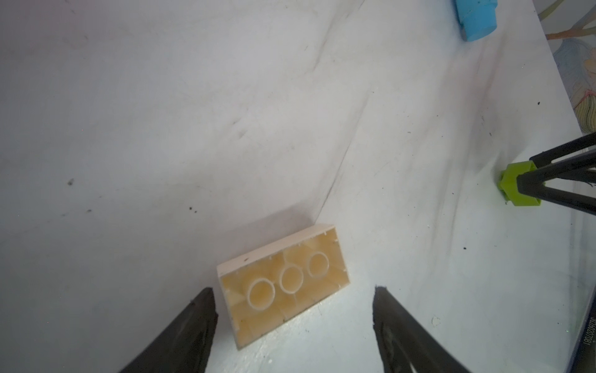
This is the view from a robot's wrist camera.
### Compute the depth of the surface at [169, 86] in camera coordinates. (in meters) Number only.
0.111

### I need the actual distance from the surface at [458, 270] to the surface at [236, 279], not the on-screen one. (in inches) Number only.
7.7

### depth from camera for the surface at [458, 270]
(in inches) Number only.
7.3

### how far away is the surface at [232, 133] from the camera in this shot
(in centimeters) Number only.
12.1

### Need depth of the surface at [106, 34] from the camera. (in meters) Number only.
0.103

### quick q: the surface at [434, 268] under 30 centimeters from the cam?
Yes.

